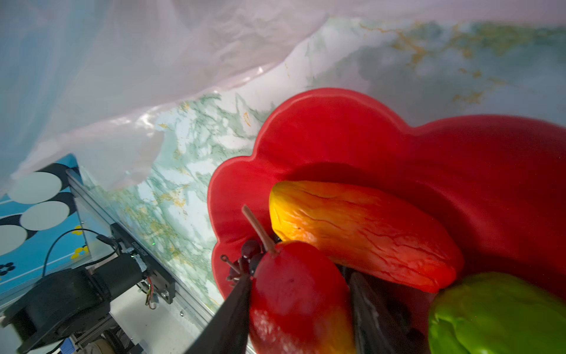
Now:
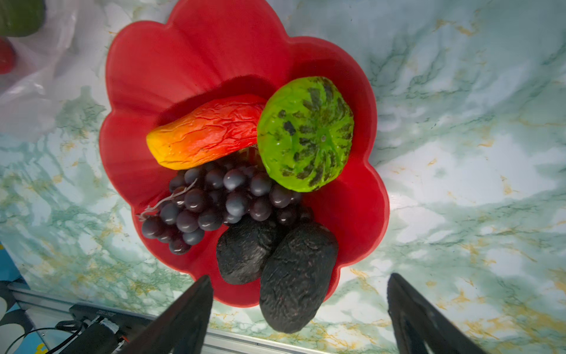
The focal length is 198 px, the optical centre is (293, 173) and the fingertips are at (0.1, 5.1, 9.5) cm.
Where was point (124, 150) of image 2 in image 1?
[235, 188]
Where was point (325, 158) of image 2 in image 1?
out of view
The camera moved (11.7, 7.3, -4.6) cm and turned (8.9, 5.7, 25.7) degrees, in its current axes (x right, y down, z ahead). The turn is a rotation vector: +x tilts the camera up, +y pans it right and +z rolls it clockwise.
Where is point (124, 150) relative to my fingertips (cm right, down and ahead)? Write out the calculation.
In image 1: (235, 188)
Lens distortion: small
With the camera's turn undone = (235, 188) rotated by (-8.9, -5.7, -25.7) degrees = (231, 250)
Disparity in x = 231 − 124 = 107 px
Pixels from centre = 231 − 293 = -62 px
Depth = (focal length × move right − pixels from centre × move ahead) ÷ disparity = (198 × 11.7 − (-62) × (-4.6)) ÷ 107 = (2316.6 − 285.2) ÷ 107 = 2031.4 ÷ 107 = 19.0 cm
Right of the camera ≈ -16.4 cm
Down from the camera ≈ -2.0 cm
From the fingertips = (right, down, depth) − fingertips = (-16.4, -2.0, 19.0) − (0.1, 5.1, 9.5) = (-16.5, -7.1, 9.5) cm
If I closed now, would that point be between the fingertips? no
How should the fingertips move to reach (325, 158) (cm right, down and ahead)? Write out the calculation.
In image 1: out of view, so can't triangulate
Estimated depth ≈ 12.2 cm
Right of the camera = (x − centre x) × depth ÷ focal length = (325 − 293) × 12.2 ÷ 198 = 2.0 cm
Down from the camera = (y − centre y) × depth ÷ focal length = (158 − 173) × 12.2 ÷ 198 = -0.9 cm
From the fingertips = (right, down, depth) − fingertips = (2.0, -0.9, 12.2) − (0.1, 5.1, 9.5) = (1.9, -6.0, 2.7) cm
If I closed now, would that point be between the fingertips? no
